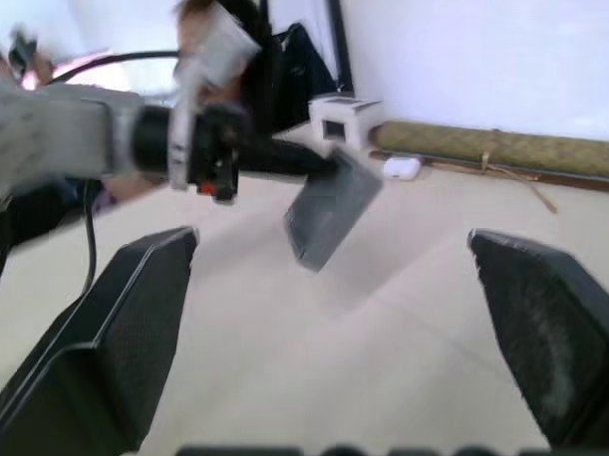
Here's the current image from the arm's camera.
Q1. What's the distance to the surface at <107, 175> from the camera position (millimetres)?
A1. It's 278 mm away.

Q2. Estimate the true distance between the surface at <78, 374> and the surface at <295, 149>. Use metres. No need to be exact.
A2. About 0.24 m.

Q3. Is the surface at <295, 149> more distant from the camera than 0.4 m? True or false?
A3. False

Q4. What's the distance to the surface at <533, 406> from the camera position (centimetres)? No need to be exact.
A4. I'd estimate 8 cm.

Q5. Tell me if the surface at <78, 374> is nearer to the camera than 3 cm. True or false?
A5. False

